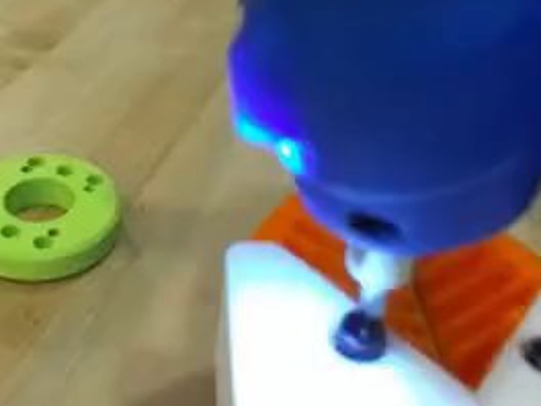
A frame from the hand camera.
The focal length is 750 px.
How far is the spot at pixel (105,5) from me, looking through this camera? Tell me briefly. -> Measured from the camera, the spot at pixel (105,5) is 633 mm away.
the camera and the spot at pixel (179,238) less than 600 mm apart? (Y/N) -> Y
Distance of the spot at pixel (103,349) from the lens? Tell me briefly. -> The spot at pixel (103,349) sits 350 mm from the camera.
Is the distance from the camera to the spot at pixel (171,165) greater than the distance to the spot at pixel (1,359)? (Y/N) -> Y
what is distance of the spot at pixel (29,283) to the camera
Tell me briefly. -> From where the picture was taken, the spot at pixel (29,283) is about 374 mm away.
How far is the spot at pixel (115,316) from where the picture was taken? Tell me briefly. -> Seen from the camera, the spot at pixel (115,316) lies at a depth of 366 mm.
